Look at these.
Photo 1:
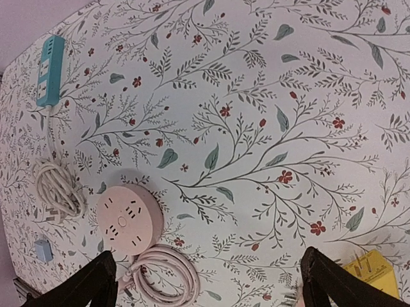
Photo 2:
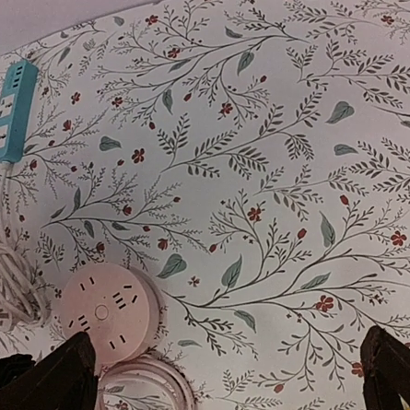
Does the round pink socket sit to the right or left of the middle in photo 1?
Left.
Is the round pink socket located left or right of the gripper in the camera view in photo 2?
Left.
